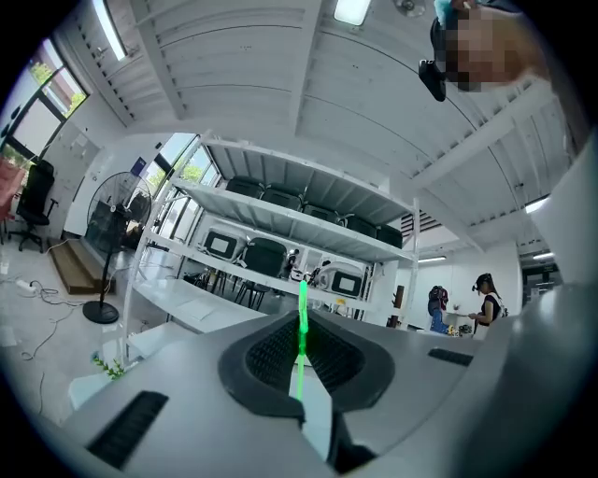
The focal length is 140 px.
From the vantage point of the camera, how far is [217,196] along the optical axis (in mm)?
842

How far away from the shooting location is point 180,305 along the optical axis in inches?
27.54

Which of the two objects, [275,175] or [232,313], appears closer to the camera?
[232,313]

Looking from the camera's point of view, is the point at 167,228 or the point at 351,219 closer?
the point at 351,219

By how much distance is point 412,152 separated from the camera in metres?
1.421

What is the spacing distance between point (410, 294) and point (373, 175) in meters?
1.632

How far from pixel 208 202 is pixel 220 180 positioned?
0.555 m

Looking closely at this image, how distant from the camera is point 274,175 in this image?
1.240 m

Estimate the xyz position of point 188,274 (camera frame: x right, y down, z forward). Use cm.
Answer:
(-182.1, 56.6, 194.0)

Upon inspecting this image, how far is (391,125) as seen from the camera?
1.224 m

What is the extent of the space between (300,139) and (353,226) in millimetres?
1504

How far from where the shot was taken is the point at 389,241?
3.492 ft

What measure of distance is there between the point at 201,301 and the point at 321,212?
1172 millimetres

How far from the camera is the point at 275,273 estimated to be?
0.965 metres

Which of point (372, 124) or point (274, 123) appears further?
point (274, 123)

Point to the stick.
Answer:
[302, 321]

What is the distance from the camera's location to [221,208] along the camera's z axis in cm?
121.0

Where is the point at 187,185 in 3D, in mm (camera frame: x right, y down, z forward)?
(-798, -391, 817)
